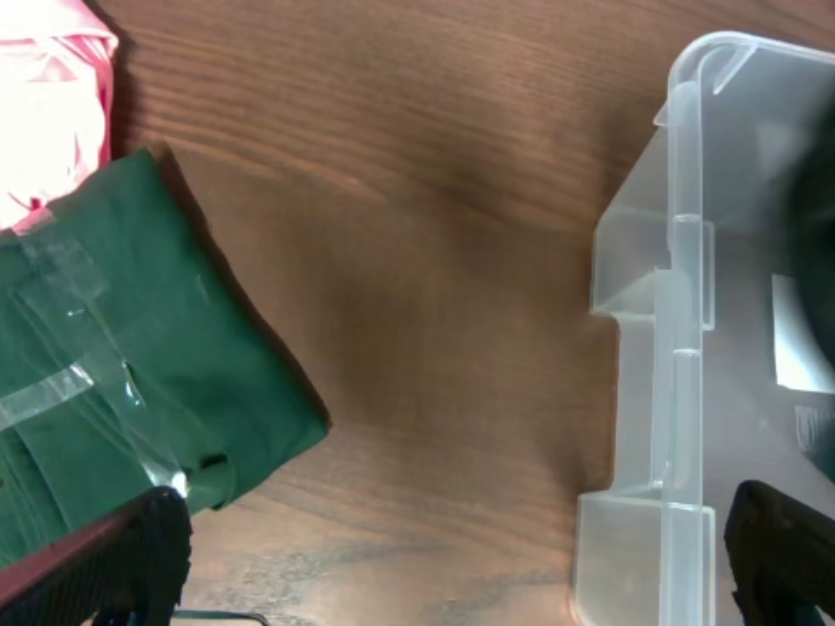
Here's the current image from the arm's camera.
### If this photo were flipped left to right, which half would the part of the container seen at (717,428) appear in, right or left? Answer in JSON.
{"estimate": "left"}

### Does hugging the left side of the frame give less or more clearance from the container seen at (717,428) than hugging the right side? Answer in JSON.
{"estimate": "more"}

